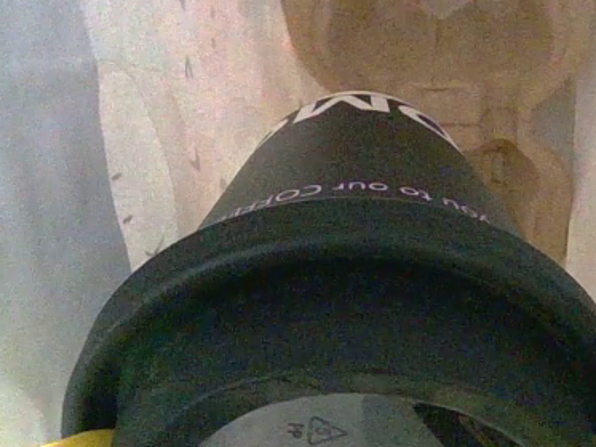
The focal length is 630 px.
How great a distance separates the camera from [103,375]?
8.4 centimetres

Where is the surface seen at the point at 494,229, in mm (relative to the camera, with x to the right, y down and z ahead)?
(25, 1, 77)

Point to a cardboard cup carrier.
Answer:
(438, 3)

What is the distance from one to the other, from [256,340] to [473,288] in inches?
1.07

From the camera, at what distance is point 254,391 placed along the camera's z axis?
66mm

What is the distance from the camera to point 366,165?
0.096m

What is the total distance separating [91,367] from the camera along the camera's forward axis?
0.271ft

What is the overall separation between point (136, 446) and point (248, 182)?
49 millimetres

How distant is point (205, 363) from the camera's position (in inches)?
2.77

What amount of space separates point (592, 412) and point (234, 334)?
5.2cm

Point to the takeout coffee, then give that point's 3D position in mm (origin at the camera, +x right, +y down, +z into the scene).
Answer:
[347, 340], at (5, 13, 67)

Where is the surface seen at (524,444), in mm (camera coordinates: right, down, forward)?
(25, 25, 67)

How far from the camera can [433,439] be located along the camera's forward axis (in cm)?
7.0

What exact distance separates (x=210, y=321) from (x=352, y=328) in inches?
0.69

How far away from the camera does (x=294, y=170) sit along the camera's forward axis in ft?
0.329

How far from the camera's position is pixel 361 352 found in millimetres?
66
